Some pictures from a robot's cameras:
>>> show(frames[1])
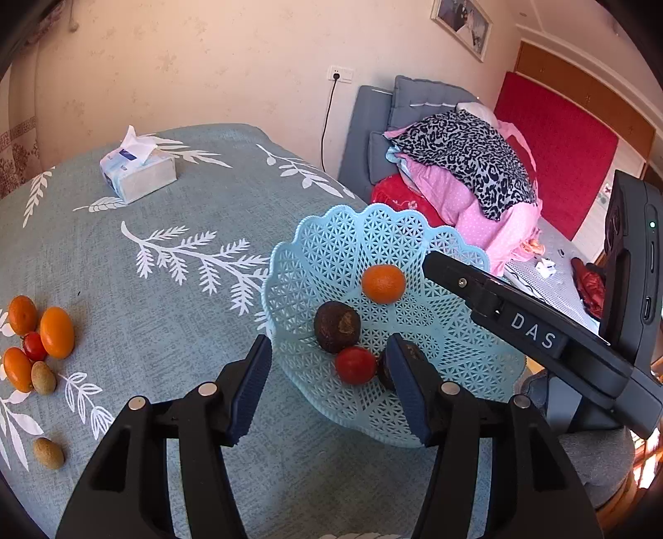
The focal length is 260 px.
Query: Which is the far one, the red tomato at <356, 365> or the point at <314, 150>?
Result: point at <314, 150>
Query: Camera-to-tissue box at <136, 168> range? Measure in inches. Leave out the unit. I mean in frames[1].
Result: 9.5
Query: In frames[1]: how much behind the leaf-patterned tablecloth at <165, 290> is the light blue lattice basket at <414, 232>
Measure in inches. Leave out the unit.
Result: 2.3
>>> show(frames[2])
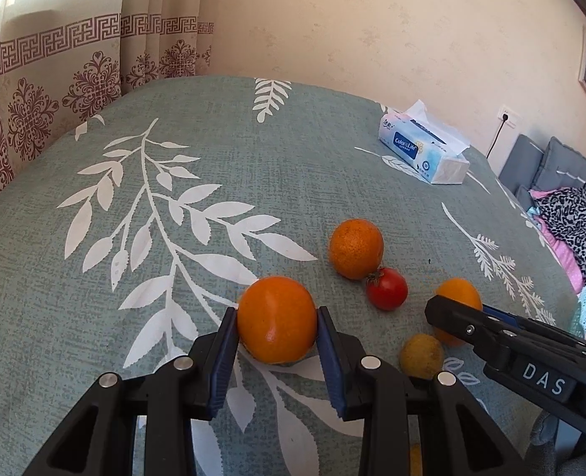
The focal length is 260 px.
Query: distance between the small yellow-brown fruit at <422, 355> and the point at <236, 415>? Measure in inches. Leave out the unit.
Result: 3.9
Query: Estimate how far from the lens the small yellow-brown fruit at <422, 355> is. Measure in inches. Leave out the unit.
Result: 4.5
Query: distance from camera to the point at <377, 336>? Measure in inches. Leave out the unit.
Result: 5.6
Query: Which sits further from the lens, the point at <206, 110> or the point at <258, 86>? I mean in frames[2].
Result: point at <258, 86>
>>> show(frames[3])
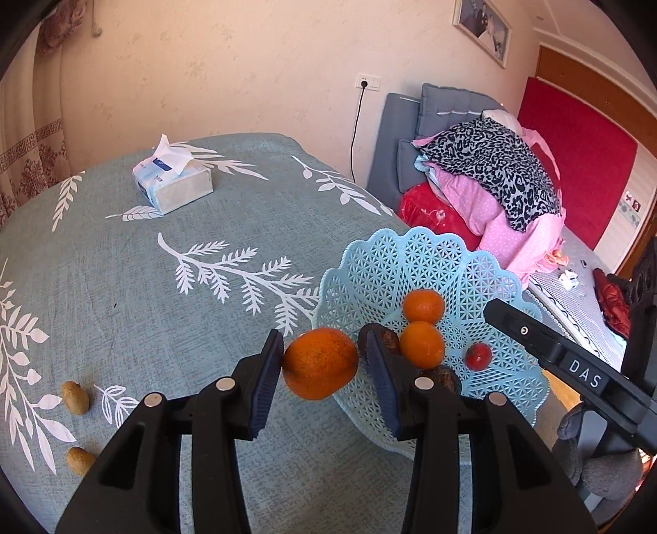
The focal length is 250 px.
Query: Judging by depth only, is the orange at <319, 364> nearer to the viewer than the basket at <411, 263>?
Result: yes
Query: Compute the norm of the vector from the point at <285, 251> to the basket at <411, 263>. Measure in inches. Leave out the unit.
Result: 5.3
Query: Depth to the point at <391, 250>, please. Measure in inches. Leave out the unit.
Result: 9.5
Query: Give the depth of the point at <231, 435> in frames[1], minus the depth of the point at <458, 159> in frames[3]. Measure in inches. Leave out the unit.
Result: -43.9
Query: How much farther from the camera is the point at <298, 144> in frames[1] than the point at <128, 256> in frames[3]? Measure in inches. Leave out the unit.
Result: 42.3
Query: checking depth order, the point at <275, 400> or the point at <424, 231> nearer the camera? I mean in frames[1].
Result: point at <275, 400>
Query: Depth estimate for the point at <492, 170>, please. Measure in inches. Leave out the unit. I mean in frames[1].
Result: 37.2
